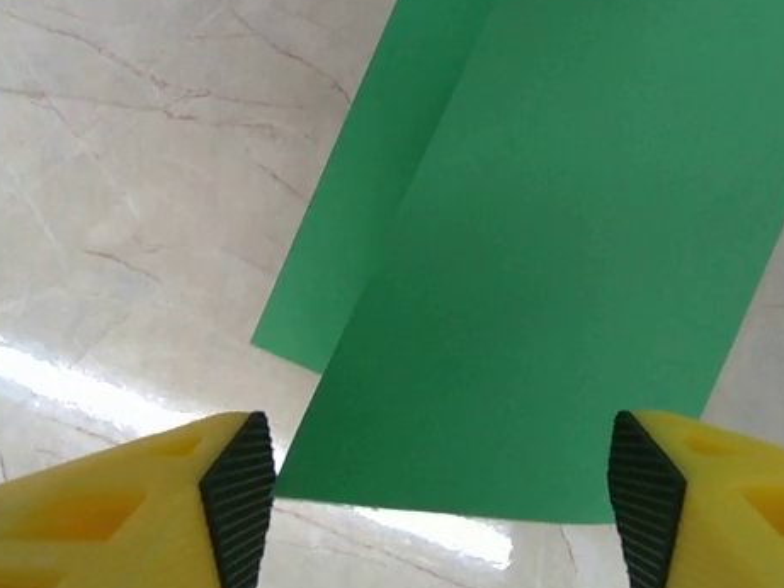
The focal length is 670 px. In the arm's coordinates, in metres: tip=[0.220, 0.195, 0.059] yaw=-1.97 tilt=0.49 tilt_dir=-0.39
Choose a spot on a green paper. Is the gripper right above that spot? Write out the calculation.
Green paper: at (444, 4)
Where the gripper would land: (442, 363)
Offset right in the image ≈ 0.002 m
Offset up in the image ≈ 0.078 m
Image right, in the arm's axes = (cos(yaw), sin(yaw)) = (cos(-1.97), sin(-1.97)) = (-0.389, -0.921)
Image up, in the arm's axes = (-sin(yaw), cos(yaw)) = (0.921, -0.389)
Move = offset right × image right + offset up × image up = 0.002 × (-0.389, -0.921) + 0.078 × (0.921, -0.389) = (0.071, -0.032) m
New position = tip + move = (0.220, 0.195) + (0.071, -0.032) = (0.291, 0.163) m
Length of the move = √(0.071² + (-0.032)²) = 0.078 m
Lined up (within 0.02 m)? 0.078 ≥ 0.02, so no
